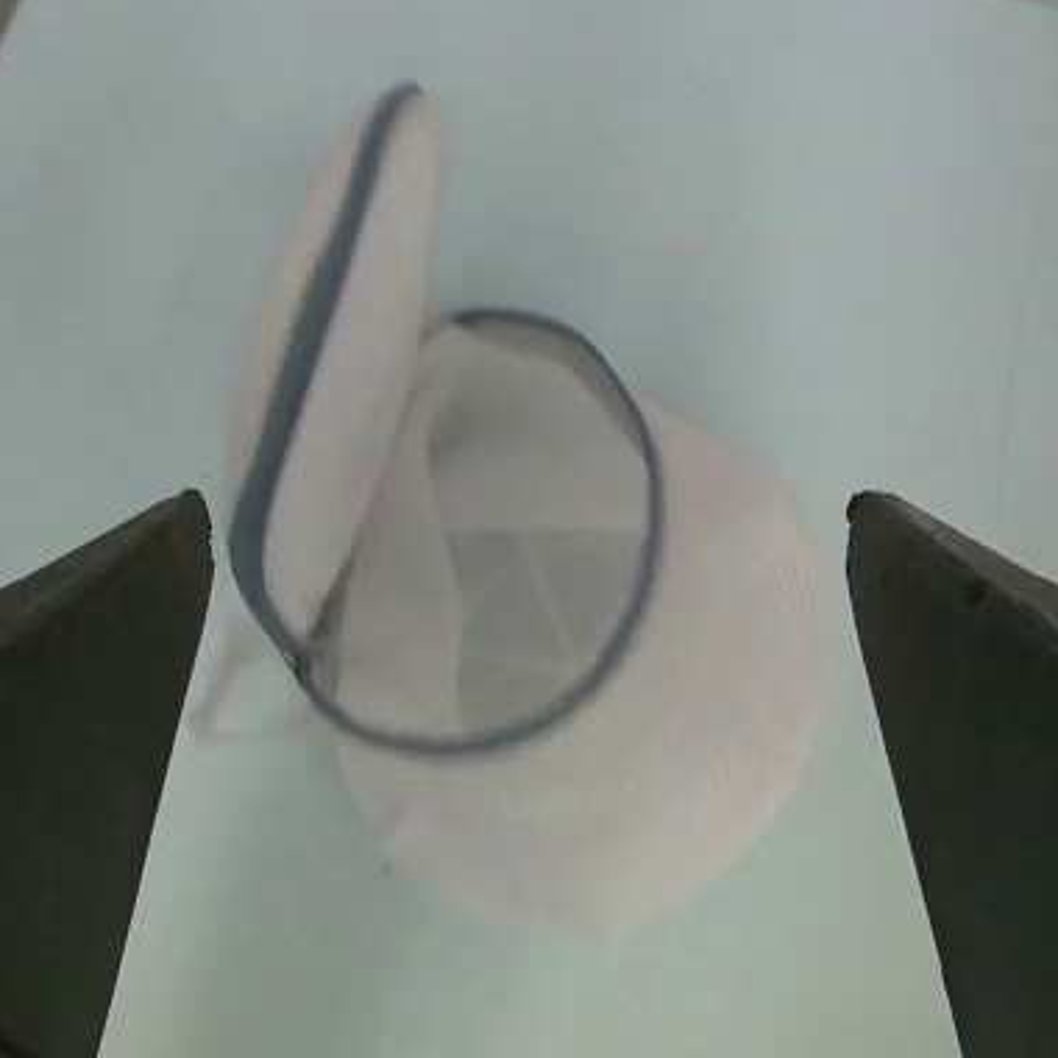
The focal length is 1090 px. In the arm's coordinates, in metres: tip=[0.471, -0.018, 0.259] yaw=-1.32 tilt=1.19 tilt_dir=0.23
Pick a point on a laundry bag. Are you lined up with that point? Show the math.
Laundry bag: pixel (574, 683)
Where the gripper would land if lowered vertically: (514, 661)
Gap right in the picture ≈ 0.021 m
Gap up in the picture ≈ -0.007 m
Picture right, in the arm's axes = (cos(yaw), sin(yaw)) = (cos(-1.32), sin(-1.32)) = (0.248, -0.969)
Picture up, in the arm's axes = (-sin(yaw), cos(yaw)) = (0.969, 0.248)
Move = gap right × picture right + gap up × picture up = 0.021 × (0.248, -0.969) + (-0.007) × (0.969, 0.248) = (-0.002, -0.022) m
Target = tip + move = (0.471, -0.018) + (-0.002, -0.022) = (0.469, -0.040) m
Length of the move = √((-0.002)² + (-0.022)²) = 0.022 m
Lined up (within 0.02 m)? 0.022 ≥ 0.02, so no
